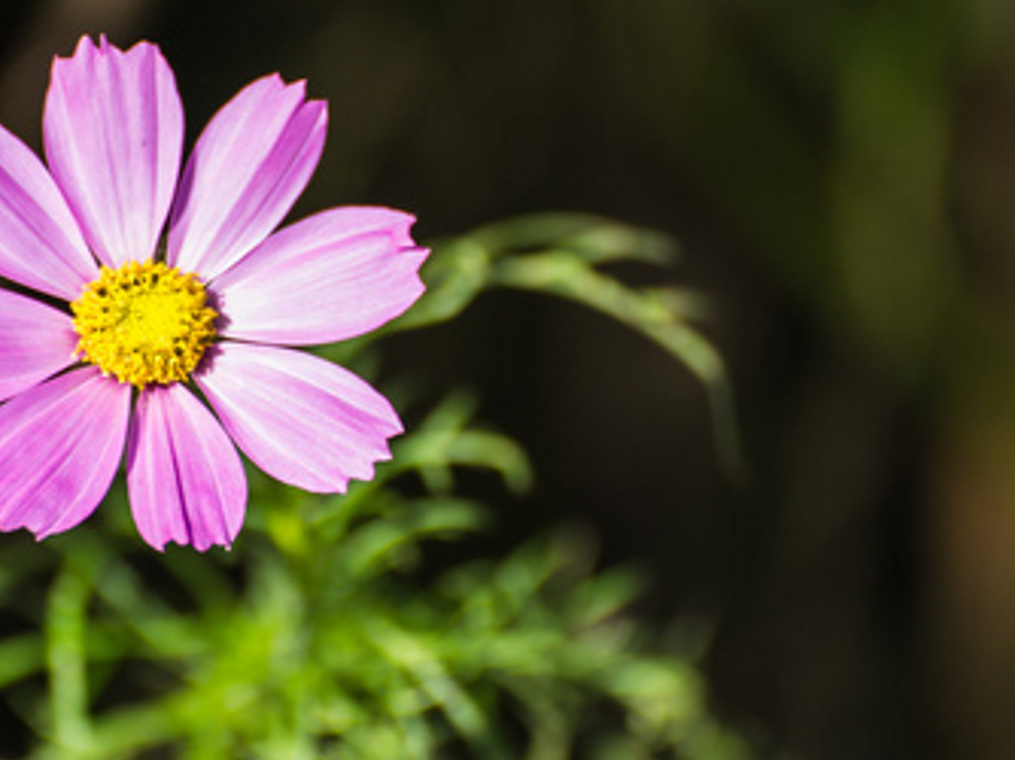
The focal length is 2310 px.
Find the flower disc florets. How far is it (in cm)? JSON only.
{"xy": [144, 323], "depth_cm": 29.1}
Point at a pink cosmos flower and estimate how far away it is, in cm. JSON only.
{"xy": [135, 305], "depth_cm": 29.4}
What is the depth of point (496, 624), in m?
0.356
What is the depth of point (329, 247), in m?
0.285
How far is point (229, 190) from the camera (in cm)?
28.9
